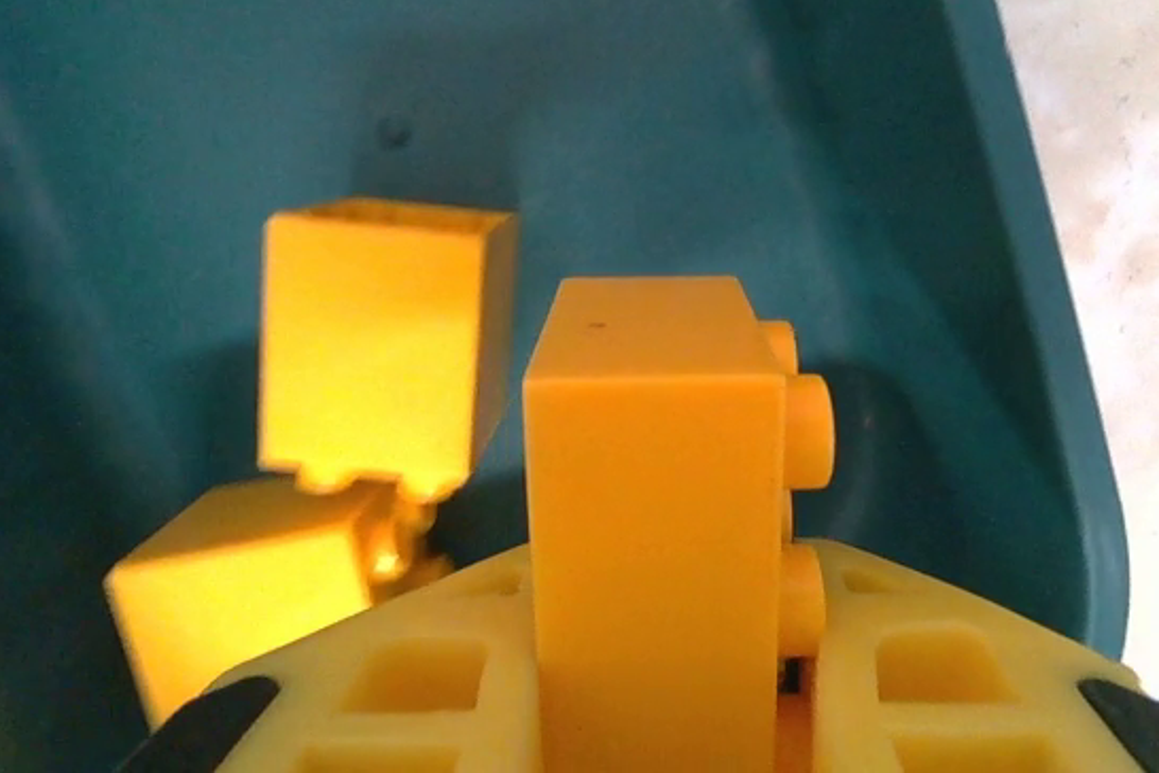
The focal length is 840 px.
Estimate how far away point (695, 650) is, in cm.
6.0
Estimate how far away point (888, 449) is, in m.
0.152
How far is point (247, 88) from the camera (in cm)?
14.8
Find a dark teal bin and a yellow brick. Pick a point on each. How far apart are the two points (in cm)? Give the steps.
Dark teal bin: at (654, 3), depth ≈ 14.7 cm
Yellow brick: at (262, 561), depth ≈ 12.8 cm
Difference across the image ≈ 11.0 cm
Depth difference = 14.7 - 12.8 = 1.9 cm
Distance = √(difference across the image² + depth difference²) = √(11.0² + 1.9²) = 11.2 cm
